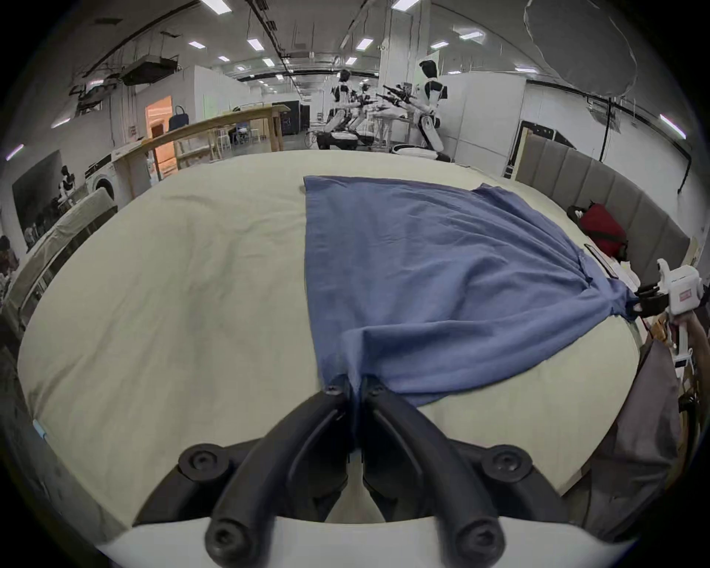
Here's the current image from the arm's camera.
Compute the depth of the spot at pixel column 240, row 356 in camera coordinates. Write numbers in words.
one hundred thirty-three millimetres

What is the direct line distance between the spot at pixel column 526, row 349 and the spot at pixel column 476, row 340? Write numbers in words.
sixty-one millimetres

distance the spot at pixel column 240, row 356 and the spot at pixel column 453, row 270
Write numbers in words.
two hundred twenty-three millimetres

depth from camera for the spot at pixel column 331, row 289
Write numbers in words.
one hundred eighty-nine millimetres

